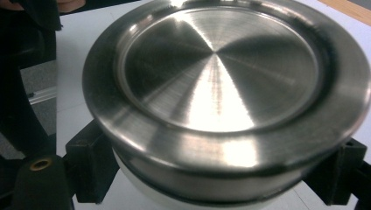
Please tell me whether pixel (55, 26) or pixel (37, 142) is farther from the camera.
Comparing pixel (55, 26) with pixel (37, 142), the object at greater depth is pixel (37, 142).
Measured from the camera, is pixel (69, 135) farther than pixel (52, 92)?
No.
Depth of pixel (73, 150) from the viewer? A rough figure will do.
The camera sees pixel (73, 150) at a depth of 7 centimeters.
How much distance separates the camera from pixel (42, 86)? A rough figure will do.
The depth of pixel (42, 86) is 133 centimeters.
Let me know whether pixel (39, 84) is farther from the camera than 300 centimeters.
No.
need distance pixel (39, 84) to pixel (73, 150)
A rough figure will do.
Straight-line distance, pixel (39, 84) to pixel (73, 150): 162 centimeters.
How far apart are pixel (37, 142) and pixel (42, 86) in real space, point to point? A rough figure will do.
Measured point to point, pixel (37, 142) and pixel (42, 86) are 108 centimeters apart.
